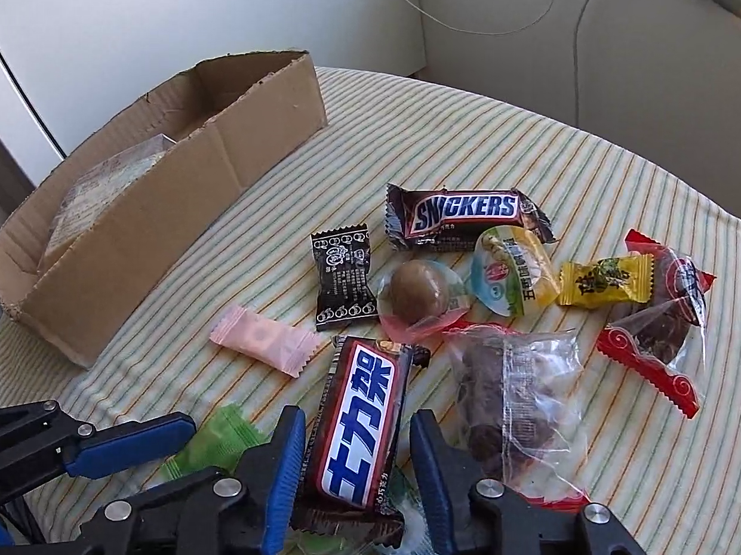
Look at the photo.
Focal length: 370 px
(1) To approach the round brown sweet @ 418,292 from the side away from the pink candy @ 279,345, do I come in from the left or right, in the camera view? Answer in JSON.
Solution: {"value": "right"}
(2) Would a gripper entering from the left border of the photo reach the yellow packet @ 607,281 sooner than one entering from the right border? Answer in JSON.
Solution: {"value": "no"}
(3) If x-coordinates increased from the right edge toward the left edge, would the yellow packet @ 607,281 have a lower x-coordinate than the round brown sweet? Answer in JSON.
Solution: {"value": "yes"}
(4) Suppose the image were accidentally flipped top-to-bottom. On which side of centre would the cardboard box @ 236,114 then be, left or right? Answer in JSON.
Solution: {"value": "left"}
